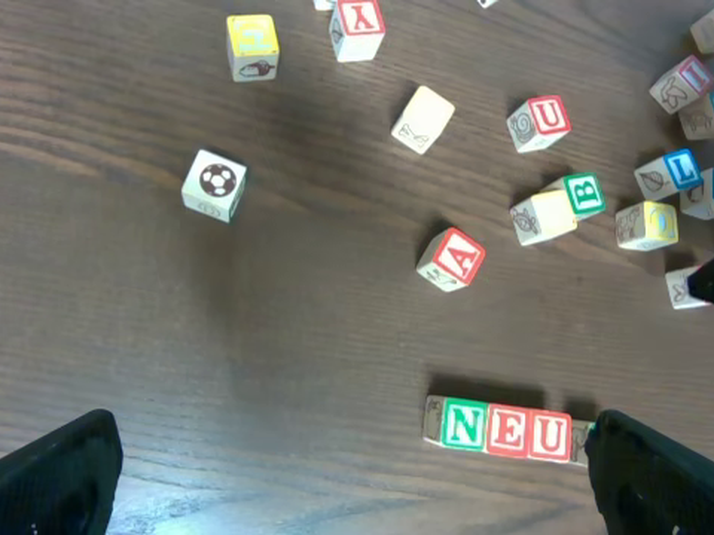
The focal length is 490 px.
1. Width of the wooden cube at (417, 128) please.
Roughly 29 mm.
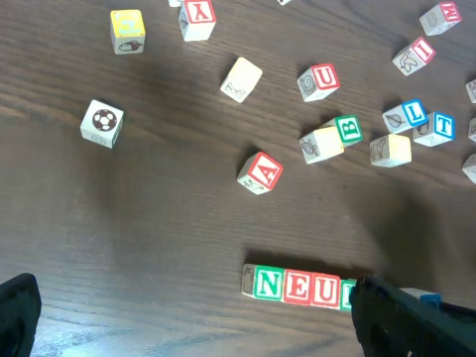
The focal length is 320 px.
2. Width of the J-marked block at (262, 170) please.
Roughly 36 mm.
